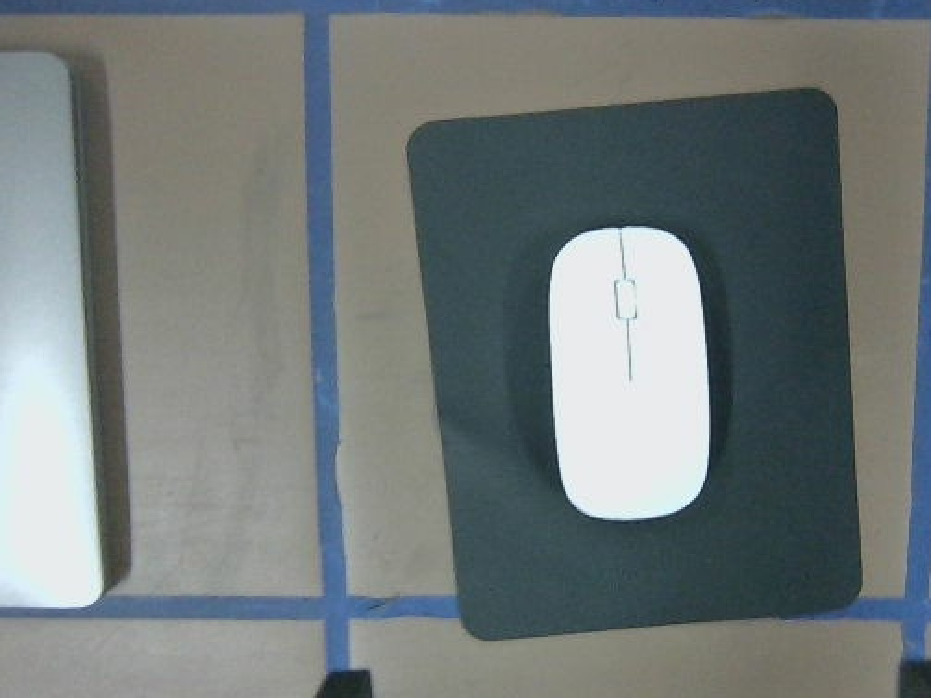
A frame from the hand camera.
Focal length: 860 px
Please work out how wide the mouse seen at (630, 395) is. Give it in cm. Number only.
5.7
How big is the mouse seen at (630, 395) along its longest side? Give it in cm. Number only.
11.1
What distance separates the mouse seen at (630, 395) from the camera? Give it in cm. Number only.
31.9
